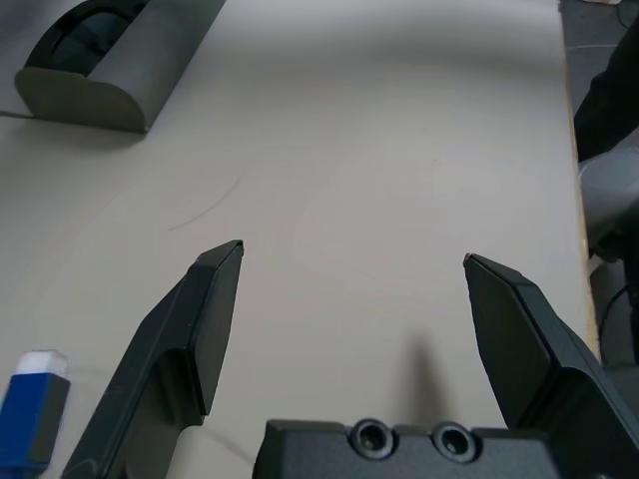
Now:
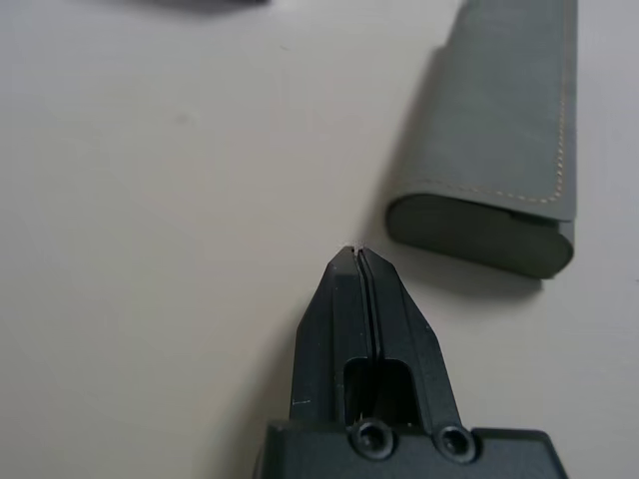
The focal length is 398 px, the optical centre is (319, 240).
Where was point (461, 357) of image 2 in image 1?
[91, 184]
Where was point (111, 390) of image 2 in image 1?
out of view
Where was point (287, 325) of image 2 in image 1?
out of view
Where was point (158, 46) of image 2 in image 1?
out of view
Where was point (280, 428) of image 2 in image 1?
on the gripper
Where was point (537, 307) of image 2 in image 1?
[159, 150]
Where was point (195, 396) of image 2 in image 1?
out of view
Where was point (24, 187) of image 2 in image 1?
out of view
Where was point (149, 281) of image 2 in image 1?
out of view
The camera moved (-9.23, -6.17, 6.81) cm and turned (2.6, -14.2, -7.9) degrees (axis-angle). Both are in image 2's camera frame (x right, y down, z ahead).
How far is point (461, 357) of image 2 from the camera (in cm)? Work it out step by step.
Match in image 1: (91, 184)
Lens distortion: small
Corrected for the turn = (91, 184) rotated by (-2.6, 14.2, 7.9) degrees = (216, 186)
Shift in x = 216 - 461 = -245 px
Pixels from centre = 216 - 319 = -103 px
Depth = (focal length * move right - pixels from centre * move ahead) / shift = (398 * (-9.23) - (-103) * 6.81) / (-245) = (-3673.54 - (-701.43)) / (-245) = -2972.11 / (-245) = 12.1 cm
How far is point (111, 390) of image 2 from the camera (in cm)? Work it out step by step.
Match in image 1: out of view, so can't triangulate
Depth by eye ~ 11.8 cm
